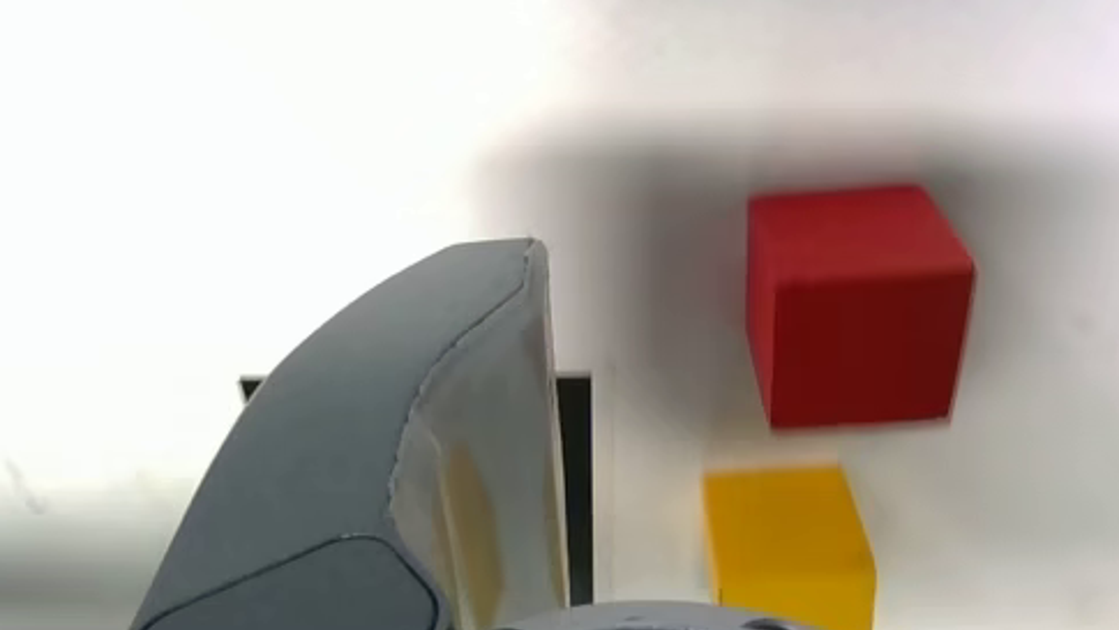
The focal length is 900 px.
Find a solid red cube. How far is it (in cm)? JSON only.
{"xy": [861, 271], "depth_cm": 18.5}
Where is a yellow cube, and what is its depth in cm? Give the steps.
Pixel: (785, 536)
Edges: (711, 563), (870, 552)
Span in pixels = sqrt((870 - 711)^2 + (563 - 552)^2) = 159 px
Physical span: about 4.2 cm
Depth = focal length * physical span / span in pixels = 900 * 4.2 / 159 = 23.8 cm
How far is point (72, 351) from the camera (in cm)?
24.6
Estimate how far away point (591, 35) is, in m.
0.193
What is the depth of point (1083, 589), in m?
0.283
